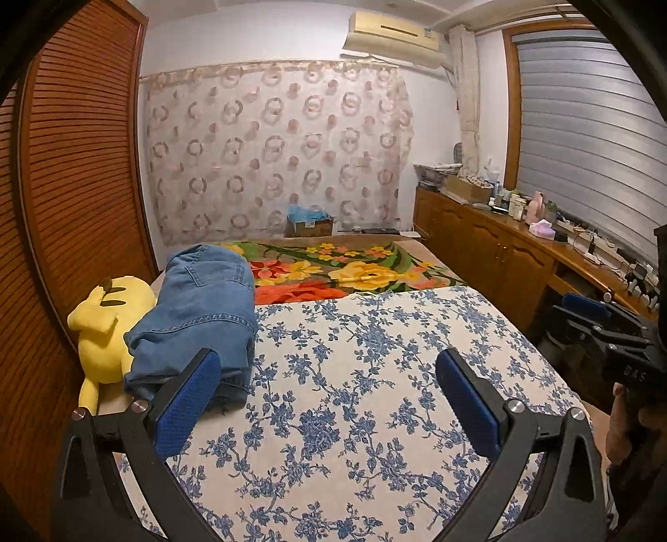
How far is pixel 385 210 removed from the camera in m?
2.165

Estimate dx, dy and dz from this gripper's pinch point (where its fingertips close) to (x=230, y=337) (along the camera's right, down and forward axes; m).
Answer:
(-0.112, 0.033, 0.145)

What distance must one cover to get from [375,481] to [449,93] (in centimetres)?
271.6

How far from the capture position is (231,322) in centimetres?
28.7

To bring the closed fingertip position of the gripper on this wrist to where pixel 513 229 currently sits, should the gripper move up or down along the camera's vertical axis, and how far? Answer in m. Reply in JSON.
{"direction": "up", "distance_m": 0.316}

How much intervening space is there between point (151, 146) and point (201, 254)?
198.2 cm

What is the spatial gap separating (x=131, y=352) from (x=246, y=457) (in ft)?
0.619

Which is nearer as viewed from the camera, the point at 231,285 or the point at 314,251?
the point at 231,285

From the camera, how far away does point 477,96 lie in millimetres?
1478

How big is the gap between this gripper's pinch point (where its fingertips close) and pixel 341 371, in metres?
0.228

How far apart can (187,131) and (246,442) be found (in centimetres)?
214.1

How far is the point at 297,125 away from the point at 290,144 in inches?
6.64

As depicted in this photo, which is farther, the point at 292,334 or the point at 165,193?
the point at 165,193

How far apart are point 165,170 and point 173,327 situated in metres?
2.034

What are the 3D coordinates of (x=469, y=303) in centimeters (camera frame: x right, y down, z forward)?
(29.3, 5.2, 47.5)

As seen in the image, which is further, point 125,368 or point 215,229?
point 215,229

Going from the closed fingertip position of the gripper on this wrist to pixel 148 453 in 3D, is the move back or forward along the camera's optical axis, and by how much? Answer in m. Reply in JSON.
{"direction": "back", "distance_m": 0.087}

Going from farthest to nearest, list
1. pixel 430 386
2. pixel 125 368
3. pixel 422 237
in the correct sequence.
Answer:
pixel 422 237 > pixel 125 368 > pixel 430 386

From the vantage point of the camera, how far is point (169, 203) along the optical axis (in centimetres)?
179.7

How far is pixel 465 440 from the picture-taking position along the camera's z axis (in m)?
0.231

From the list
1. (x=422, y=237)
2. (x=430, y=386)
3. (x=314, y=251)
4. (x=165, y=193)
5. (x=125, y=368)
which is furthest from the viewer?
(x=422, y=237)

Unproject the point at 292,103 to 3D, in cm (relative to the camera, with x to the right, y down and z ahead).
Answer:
(-27.5, -134.9, 163.4)

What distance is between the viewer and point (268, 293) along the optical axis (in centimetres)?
95.4

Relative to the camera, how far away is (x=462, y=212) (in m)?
1.611

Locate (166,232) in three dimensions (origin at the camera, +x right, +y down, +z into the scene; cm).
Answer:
(-141.1, -40.0, 190.0)

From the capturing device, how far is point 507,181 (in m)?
1.520

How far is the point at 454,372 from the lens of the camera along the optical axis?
8.9 cm
